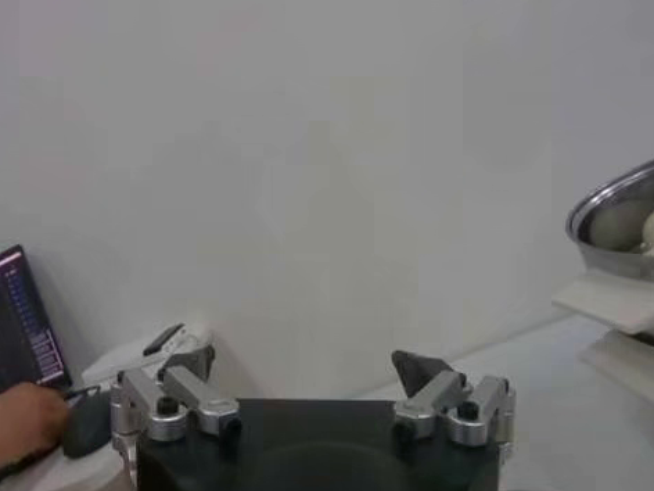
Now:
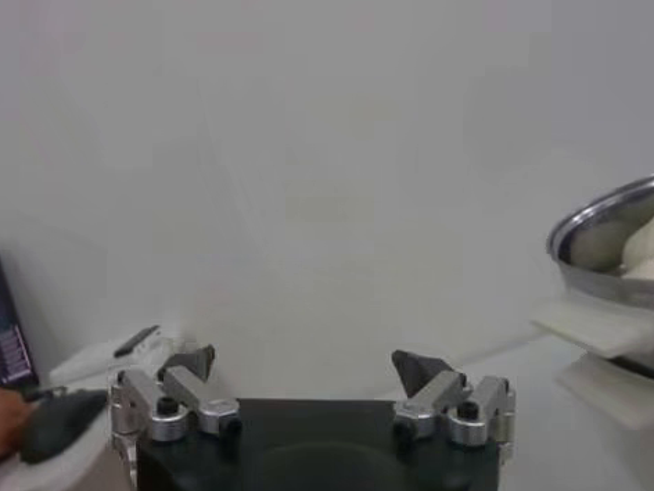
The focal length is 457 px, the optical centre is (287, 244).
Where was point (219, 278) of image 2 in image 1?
[241, 274]
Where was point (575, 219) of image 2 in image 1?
[594, 200]
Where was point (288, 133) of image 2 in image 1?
[303, 129]
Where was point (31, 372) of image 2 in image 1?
[63, 373]
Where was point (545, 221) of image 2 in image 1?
[562, 203]
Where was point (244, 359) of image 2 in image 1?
[269, 353]
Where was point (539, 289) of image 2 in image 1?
[559, 271]
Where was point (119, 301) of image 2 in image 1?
[145, 301]
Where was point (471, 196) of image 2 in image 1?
[487, 182]
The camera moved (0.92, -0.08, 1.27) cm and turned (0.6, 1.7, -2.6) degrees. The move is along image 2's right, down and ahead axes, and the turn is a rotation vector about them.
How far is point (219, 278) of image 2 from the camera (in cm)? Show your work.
In image 1: (241, 274)
Lens distortion: small
Corrected for the turn = (241, 274) rotated by (-0.6, -1.7, 2.6) degrees = (226, 276)
Shift in x = 226 − 219 = 7 px, too small to triangulate
Depth by eye ≈ 70.9 cm
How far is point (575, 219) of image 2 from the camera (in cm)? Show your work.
In image 1: (594, 200)
Lens distortion: small
Corrected for the turn = (594, 200) rotated by (-0.6, -1.7, 2.6) degrees = (576, 219)
Shift in x = 576 − 575 = 1 px, too small to triangulate
Depth by eye ≈ 44.1 cm
